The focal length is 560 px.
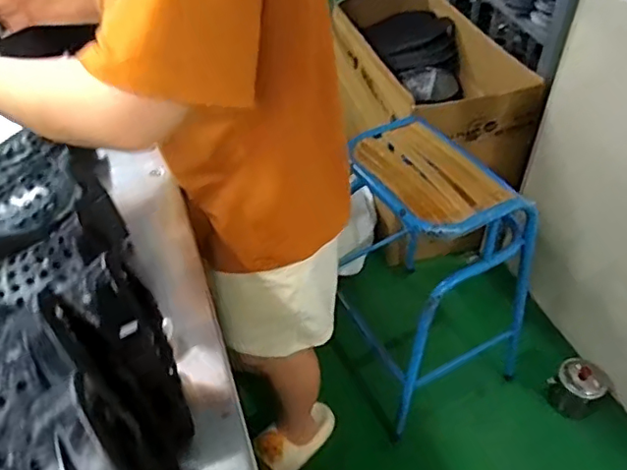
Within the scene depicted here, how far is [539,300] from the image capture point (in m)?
1.499

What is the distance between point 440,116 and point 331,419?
2.451ft

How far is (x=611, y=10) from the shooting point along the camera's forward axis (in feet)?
3.332

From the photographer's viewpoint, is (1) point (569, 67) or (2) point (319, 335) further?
(1) point (569, 67)

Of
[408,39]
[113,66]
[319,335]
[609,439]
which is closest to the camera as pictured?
[113,66]

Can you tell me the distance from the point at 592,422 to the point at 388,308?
551 mm

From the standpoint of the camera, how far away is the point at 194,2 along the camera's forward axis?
0.448 meters

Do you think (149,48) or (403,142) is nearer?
(149,48)

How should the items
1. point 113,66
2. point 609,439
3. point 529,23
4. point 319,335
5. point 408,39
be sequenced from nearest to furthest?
point 113,66 → point 319,335 → point 609,439 → point 529,23 → point 408,39

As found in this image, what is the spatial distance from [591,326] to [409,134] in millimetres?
668

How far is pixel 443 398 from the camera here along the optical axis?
1334mm

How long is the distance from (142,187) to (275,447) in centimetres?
68.2

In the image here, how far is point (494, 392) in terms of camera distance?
1.329 meters

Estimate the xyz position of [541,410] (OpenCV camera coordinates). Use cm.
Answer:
(52.5, 40.5, 130.1)

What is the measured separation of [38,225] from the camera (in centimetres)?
56.4

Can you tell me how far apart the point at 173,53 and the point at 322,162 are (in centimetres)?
29.5

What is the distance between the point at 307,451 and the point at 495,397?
46.1 cm

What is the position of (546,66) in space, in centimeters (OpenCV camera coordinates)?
(57.3, -41.4, 138.5)

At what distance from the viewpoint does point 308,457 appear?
123.3 cm

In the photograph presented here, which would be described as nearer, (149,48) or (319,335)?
(149,48)

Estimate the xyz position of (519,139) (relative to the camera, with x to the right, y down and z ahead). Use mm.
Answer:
(512, -238, 1402)

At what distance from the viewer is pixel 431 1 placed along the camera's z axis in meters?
1.727

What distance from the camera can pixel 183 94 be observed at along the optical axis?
19.05 inches
